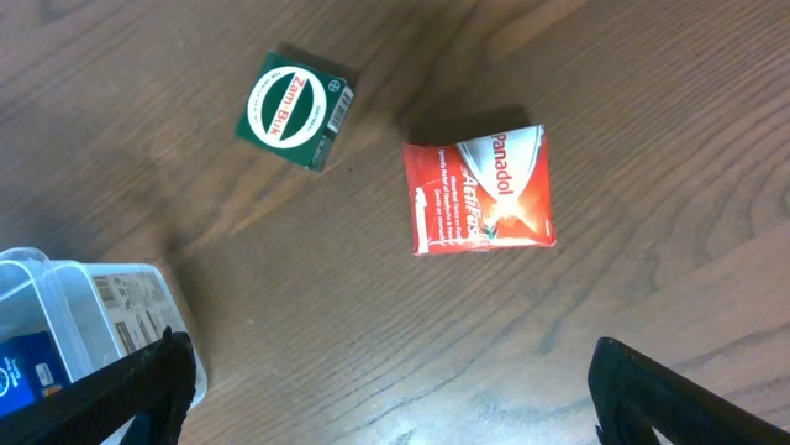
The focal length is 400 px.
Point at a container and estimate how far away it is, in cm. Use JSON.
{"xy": [105, 307], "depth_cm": 24.2}
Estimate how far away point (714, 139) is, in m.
0.243
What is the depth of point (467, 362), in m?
0.260
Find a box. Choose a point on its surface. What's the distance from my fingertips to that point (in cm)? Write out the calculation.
Where the fingertips would meet: pixel (390, 367), depth: about 9.5 cm
Box: pixel (300, 99), depth: about 26.5 cm
Ahead = object depth - fingertip depth = 26.5 - 9.5 = 17.0 cm
Right of the fingertips: about -6.0 cm
Down from the fingertips: about -11.5 cm
Straight-line distance = sqrt(ahead^2 + right^2 + down^2) = sqrt(17.0^2 + (-6.0)^2 + (-11.5)^2) = 21.4 cm
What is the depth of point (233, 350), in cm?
29.0
